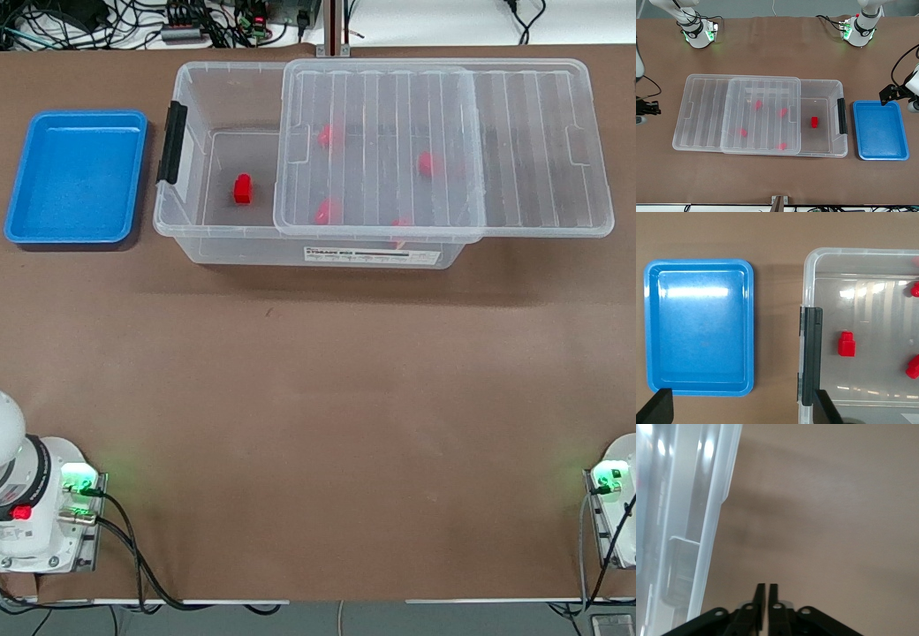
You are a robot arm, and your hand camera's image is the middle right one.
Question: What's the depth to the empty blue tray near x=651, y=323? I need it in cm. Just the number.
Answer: 55.9

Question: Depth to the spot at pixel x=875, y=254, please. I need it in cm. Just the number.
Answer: 40.4

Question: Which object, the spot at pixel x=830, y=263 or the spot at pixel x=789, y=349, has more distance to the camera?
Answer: spot at pixel x=789, y=349

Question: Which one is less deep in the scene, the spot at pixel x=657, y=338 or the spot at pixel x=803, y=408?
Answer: spot at pixel x=803, y=408

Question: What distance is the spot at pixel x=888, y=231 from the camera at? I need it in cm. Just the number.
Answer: 58.9

